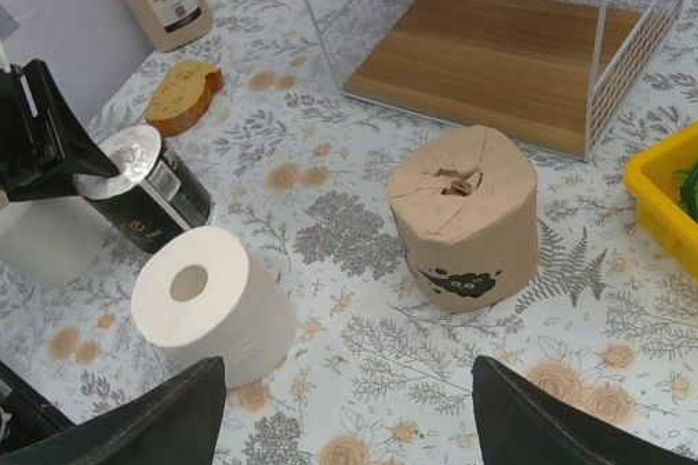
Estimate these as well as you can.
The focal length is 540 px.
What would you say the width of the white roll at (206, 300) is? approx. 0.140m
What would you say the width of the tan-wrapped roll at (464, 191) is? approx. 0.097m
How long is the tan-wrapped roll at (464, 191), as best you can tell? approx. 0.137m
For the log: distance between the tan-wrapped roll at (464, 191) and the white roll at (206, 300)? approx. 0.213m
